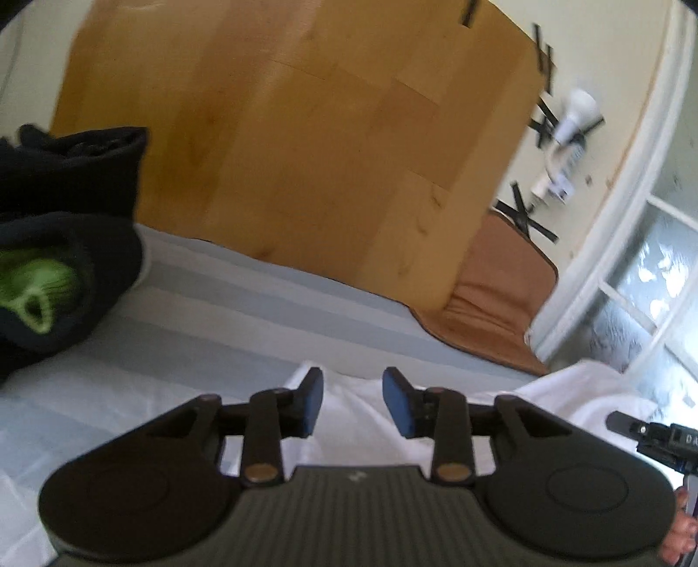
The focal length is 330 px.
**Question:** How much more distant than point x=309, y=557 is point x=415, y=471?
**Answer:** 2.2 cm behind.

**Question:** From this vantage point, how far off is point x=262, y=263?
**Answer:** Close to 47.9 cm.

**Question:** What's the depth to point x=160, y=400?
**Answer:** Roughly 20.0 cm.

